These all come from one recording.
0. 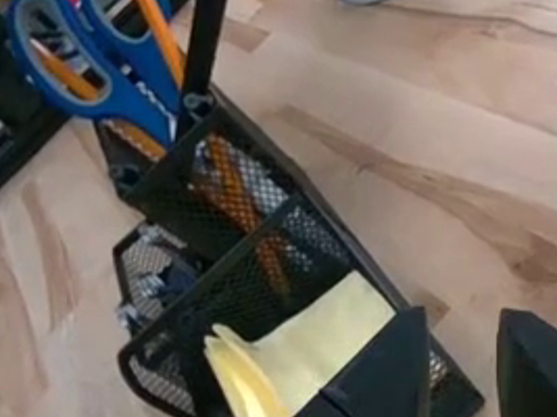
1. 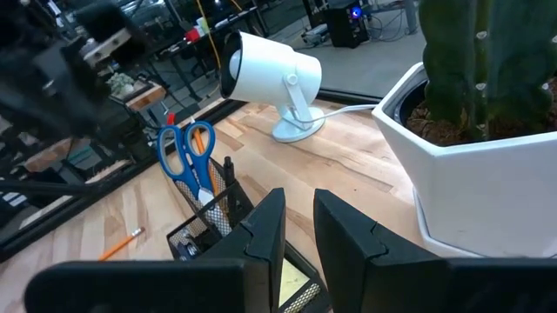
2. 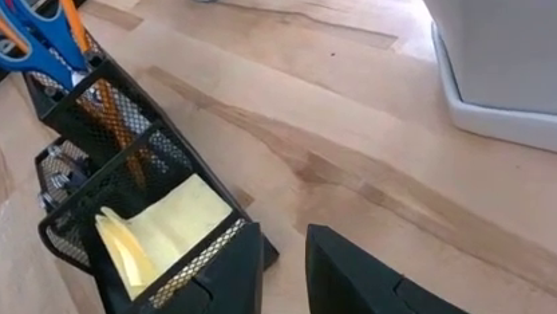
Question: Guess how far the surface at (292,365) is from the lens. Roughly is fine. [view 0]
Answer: Maybe 28 cm.

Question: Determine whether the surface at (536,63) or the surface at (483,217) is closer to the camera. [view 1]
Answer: Going with the surface at (536,63).

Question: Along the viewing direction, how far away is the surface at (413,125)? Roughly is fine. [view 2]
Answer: It's about 25 cm away.

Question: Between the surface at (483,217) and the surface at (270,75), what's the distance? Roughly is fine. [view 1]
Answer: ~33 cm

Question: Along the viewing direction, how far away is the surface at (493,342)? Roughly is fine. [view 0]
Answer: 24 cm from the camera.

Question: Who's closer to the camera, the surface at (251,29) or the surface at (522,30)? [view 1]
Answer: The surface at (522,30) is the nearer one.

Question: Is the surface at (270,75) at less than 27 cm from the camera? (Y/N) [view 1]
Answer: N

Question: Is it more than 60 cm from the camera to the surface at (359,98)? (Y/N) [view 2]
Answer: N

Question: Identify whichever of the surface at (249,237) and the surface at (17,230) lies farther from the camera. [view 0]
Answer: The more distant is the surface at (17,230).

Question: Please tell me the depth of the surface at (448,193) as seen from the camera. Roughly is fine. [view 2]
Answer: That's 22 cm.

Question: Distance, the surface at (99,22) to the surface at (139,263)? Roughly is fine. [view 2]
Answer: Around 44 cm.

